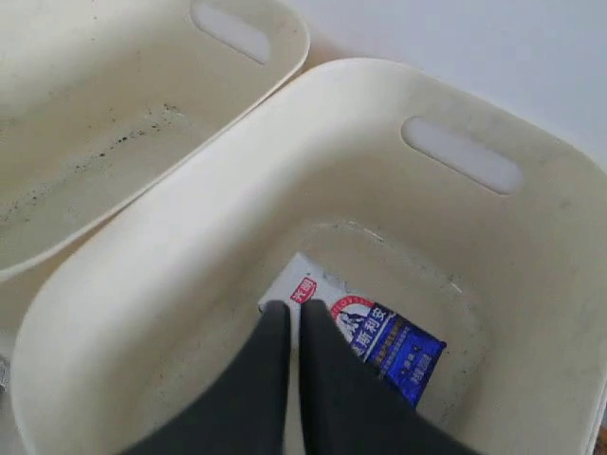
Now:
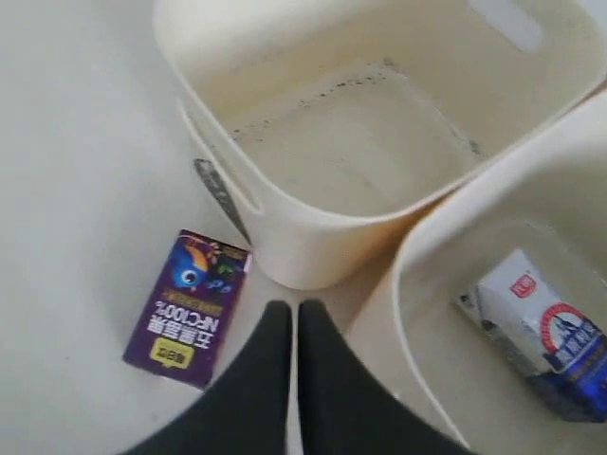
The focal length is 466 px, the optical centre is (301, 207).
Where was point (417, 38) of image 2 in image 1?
[182, 75]
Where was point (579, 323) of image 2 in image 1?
[366, 312]
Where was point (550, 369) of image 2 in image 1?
hidden
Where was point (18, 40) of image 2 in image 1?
out of view
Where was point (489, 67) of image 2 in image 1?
[245, 85]
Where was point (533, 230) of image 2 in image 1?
[339, 231]
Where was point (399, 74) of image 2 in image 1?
[184, 115]
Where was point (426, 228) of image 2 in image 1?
[92, 261]
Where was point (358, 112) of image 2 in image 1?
[143, 161]
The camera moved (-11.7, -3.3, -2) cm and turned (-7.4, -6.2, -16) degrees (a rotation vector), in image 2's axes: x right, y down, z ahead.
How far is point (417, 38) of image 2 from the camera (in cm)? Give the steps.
Match in image 1: (182, 75)
Lens distortion: small
With the camera's turn undone = (182, 75) rotated by (7.4, 6.2, 16) degrees = (280, -11)
Shift in x = 280 - 417 = -137 px
Pixels from centre = 280 - 301 = -21 px
Depth = (focal length * move right - pixels from centre * move ahead) / shift = (466 * (-11.7) - (-21) * (-2)) / (-137) = (-5452.2 - 42) / (-137) = -5494.2 / (-137) = 40.1 cm
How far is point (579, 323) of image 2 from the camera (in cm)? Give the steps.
Match in image 1: (366, 312)
Lens distortion: small
With the camera's turn undone = (366, 312) rotated by (7.4, 6.2, 16) degrees = (392, 273)
Shift in x = 392 - 579 = -187 px
Pixels from centre = 392 - 301 = 91 px
Depth = (focal length * move right - pixels from centre * move ahead) / shift = (466 * (-11.7) - 91 * (-2)) / (-187) = (-5452.2 - (-182)) / (-187) = -5270.2 / (-187) = 28.2 cm
